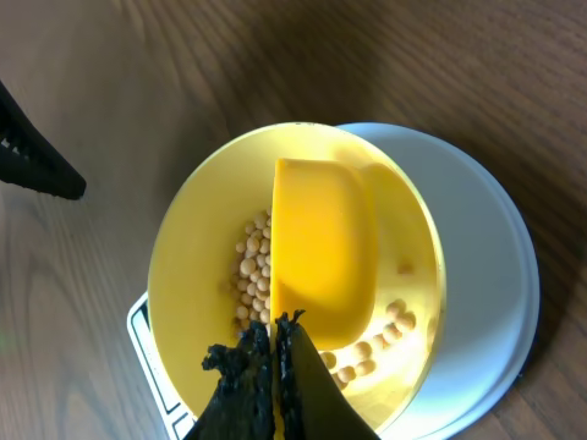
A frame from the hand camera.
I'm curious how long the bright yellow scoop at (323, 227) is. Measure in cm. around 5.6 cm
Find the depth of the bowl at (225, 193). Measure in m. About 0.178 m from the camera.
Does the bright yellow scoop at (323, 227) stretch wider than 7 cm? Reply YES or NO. NO
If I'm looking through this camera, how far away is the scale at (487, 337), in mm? Roughly 144 mm.
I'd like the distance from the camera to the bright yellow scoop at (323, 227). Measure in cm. 11.6 cm, roughly.
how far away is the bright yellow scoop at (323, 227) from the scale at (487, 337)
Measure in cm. Somewhere around 8.1 cm.
